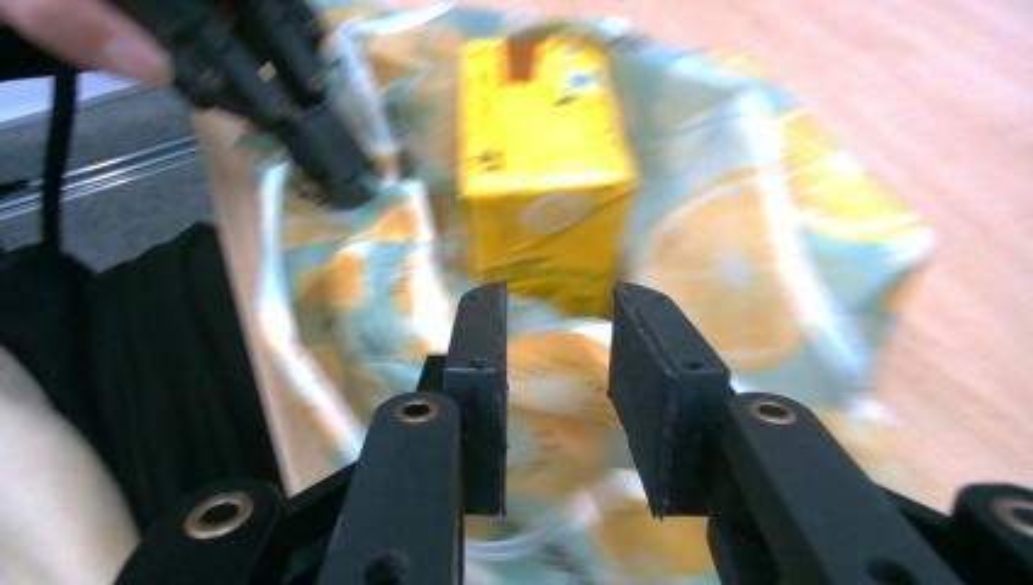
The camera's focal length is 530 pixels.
Q1. Verify: width of the yellow carton located at (546, 171) > 2 centimetres?
A1. Yes.

Q2. I'd like the real length of the yellow carton located at (546, 171), please.
A2. Roughly 7.6 centimetres.

Q3. What is the distance between the camera and the yellow carton located at (546, 171)?
A3. Roughly 12.7 centimetres.

